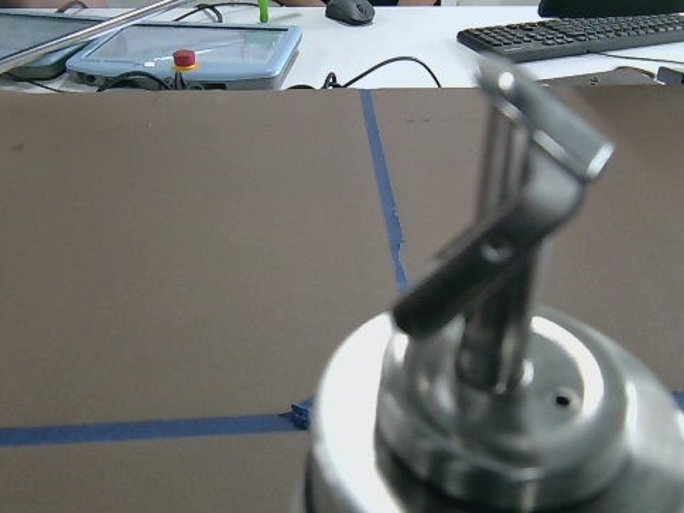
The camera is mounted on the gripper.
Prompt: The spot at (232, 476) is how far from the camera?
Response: 27.7 cm from the camera.

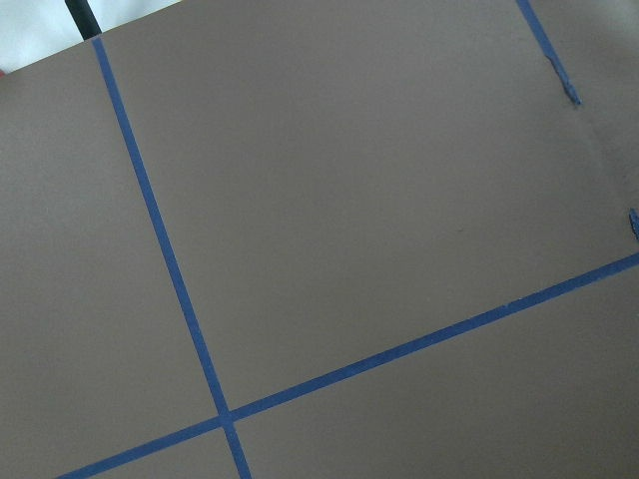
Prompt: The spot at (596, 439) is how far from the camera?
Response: 39.2 cm from the camera.

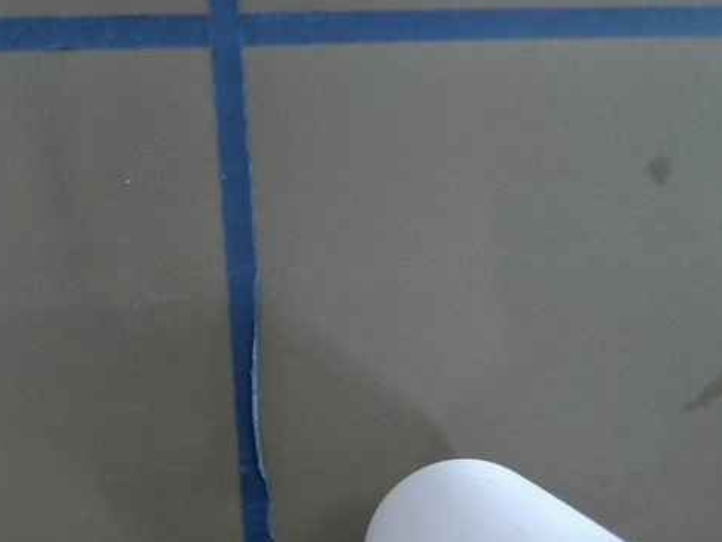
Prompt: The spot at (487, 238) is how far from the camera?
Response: 24.7 cm from the camera.

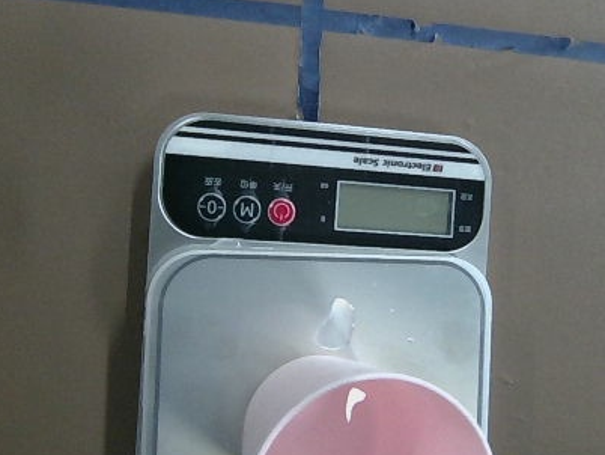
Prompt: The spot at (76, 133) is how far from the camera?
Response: 30.1 cm from the camera.

